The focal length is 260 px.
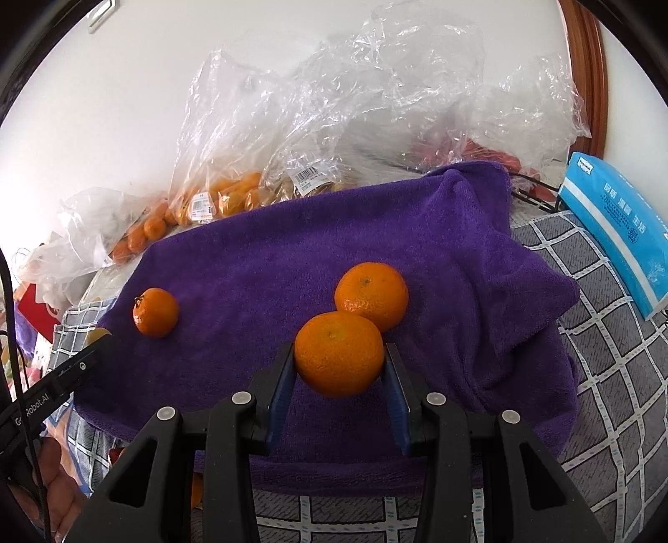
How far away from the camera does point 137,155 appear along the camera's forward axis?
31.3cm

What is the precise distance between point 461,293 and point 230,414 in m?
0.139

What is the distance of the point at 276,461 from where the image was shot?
0.108 meters

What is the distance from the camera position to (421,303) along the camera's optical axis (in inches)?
6.01

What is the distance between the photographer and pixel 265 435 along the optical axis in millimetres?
64

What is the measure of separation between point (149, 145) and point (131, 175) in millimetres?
83

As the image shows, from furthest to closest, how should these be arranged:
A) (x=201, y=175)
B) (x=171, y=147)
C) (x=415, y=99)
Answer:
(x=171, y=147), (x=201, y=175), (x=415, y=99)

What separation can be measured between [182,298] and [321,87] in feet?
0.789

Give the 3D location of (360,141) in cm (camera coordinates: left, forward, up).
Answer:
(-2.0, 21.9, 13.7)

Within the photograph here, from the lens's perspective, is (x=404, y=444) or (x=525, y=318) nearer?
(x=404, y=444)

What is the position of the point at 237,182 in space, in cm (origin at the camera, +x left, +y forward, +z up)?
(12.6, 28.5, 12.7)

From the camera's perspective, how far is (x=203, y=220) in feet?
0.981

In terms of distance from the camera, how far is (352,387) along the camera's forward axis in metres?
0.098

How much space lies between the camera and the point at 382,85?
0.170m

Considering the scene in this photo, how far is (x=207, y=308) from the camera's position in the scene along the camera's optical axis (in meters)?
0.193

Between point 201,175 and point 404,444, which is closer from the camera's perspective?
point 404,444

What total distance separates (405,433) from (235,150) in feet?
1.103

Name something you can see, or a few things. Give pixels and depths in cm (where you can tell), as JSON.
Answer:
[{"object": "mandarin", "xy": [339, 353], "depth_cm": 9.9}, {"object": "blue tissue pack", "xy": [618, 234]}]
